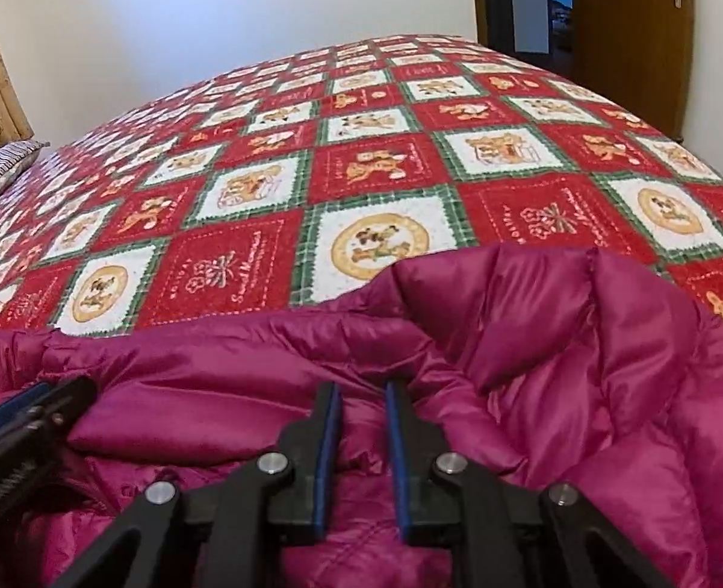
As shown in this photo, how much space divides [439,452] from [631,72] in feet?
7.670

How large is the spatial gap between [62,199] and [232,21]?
1.576m

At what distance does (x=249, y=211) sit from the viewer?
24.0 cm

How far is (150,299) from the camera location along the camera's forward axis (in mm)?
193

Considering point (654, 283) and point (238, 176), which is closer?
point (654, 283)

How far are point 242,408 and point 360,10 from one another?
199.2cm

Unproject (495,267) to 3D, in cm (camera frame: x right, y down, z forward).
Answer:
(4.6, -0.9, 12.2)

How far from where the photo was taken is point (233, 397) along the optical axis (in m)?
0.120

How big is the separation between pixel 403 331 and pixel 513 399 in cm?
4.2

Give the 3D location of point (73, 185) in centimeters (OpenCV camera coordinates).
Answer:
(-46.8, -17.8, 44.5)

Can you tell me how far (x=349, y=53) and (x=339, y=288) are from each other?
0.753 meters

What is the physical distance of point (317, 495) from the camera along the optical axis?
7.0 centimetres

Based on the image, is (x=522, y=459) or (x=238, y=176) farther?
(x=238, y=176)

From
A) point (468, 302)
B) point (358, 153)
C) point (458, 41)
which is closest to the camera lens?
point (468, 302)

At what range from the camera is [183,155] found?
36.5cm

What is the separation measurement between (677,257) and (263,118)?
0.439m

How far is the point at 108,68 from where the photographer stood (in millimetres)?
1349

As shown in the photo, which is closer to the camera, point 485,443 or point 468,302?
point 485,443

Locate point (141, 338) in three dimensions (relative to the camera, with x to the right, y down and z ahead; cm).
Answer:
(-9.6, 1.9, 14.0)

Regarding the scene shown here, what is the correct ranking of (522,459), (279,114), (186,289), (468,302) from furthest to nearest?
(279,114), (186,289), (468,302), (522,459)

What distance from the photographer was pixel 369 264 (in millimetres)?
182

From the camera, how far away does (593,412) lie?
86 millimetres

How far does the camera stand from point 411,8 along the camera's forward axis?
1473 mm
